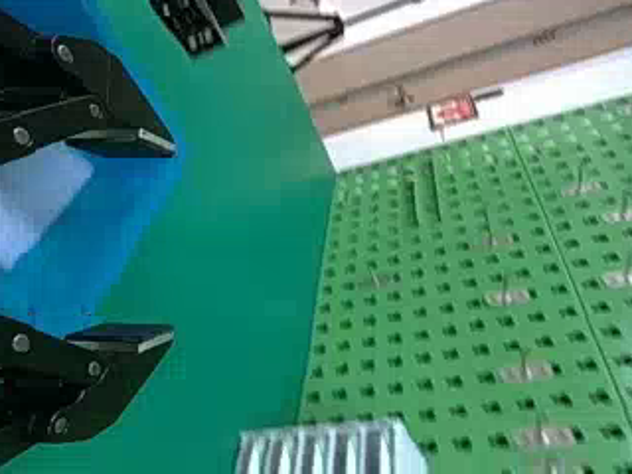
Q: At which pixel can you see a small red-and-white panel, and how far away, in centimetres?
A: (x=453, y=111), 150.6 centimetres
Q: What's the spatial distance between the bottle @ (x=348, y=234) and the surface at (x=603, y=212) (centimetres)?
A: bottle not visible
